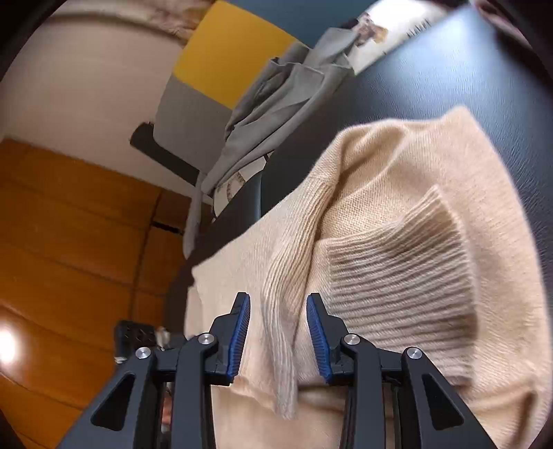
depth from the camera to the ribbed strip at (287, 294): 13.6 centimetres
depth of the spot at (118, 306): 87.6 centimetres
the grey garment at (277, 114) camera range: 50.5 centimetres
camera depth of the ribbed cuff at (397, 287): 9.4 centimetres
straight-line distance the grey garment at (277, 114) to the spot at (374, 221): 51.6 centimetres
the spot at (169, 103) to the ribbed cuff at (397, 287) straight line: 101.7 centimetres
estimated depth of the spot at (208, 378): 6.6 centimetres
